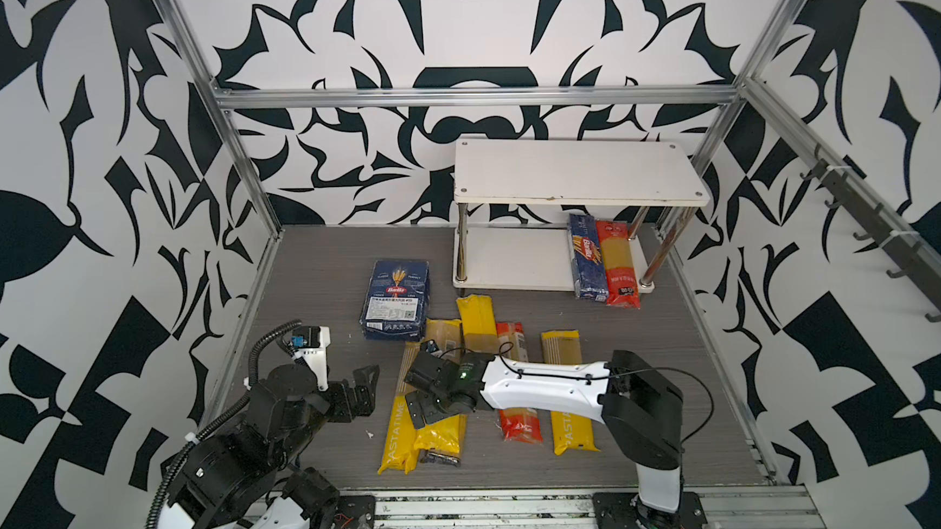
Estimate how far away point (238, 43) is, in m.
0.872
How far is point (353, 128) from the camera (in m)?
1.036
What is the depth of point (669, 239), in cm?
89.8
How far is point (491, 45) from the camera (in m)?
0.885
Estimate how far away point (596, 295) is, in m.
0.968
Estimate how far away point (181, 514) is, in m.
0.426
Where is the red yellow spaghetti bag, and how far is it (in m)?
(620, 278), 0.984 m
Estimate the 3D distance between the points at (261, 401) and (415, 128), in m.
0.779
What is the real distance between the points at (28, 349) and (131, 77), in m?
0.482
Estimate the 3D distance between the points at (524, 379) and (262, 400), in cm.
32.4
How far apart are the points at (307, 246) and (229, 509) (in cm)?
88.3
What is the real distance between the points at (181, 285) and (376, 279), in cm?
41.1
